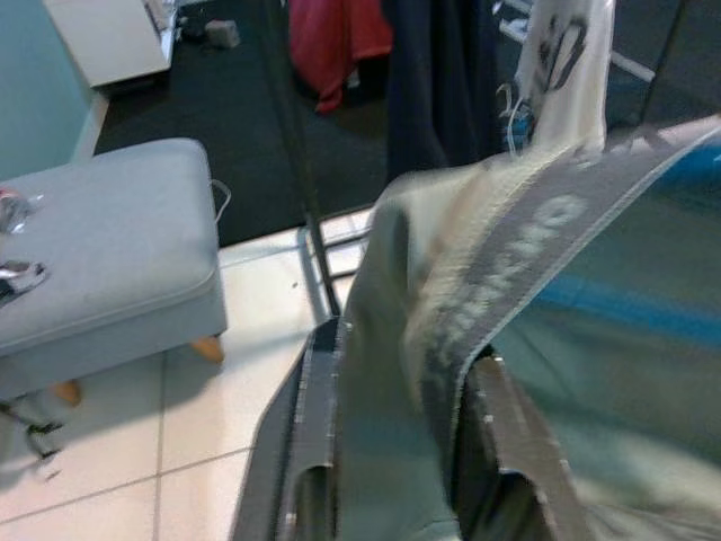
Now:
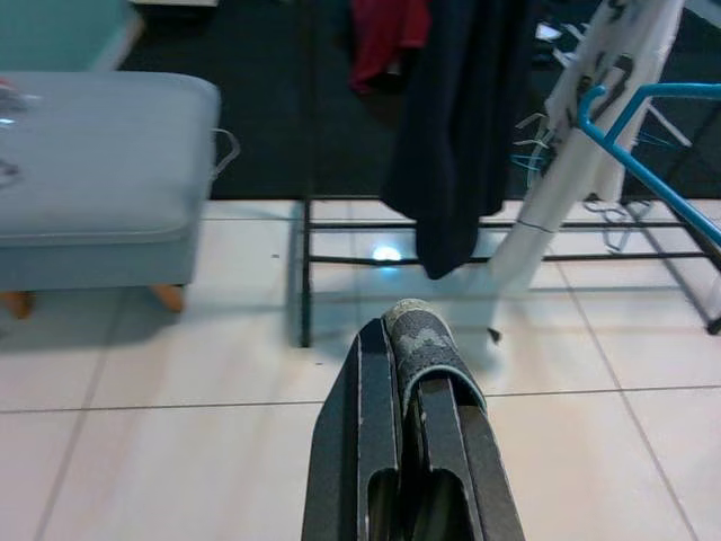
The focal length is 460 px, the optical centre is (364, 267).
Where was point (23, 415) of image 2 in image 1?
[103, 495]
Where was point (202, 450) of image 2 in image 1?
hidden
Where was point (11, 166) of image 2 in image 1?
[38, 265]
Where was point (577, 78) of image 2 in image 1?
[538, 44]
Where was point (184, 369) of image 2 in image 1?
[240, 412]
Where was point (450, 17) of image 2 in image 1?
[410, 21]
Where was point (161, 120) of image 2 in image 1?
[160, 185]
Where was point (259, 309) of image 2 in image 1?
[295, 338]
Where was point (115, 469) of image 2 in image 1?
[204, 522]
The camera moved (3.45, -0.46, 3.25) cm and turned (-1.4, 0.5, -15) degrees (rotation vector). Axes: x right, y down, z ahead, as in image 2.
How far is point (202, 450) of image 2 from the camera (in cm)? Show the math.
Match in image 1: hidden, so can't triangulate
Depth by eye ~ 85.6 cm
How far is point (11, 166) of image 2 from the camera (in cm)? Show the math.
Match in image 1: (38, 265)
Lens distortion: small
Corrected for the turn = (38, 265) rotated by (1.4, -0.5, 15) degrees = (44, 168)
Disparity in x = 44 - 11 = 33 px
Pixels from centre = 44 - 364 = -320 px
Depth = (focal length * move right - pixels from centre * move ahead) / disparity = (460 * 3.45 - (-320) * 3.25) / 33 = (1587 - (-1040)) / 33 = 2627 / 33 = 79.6 cm
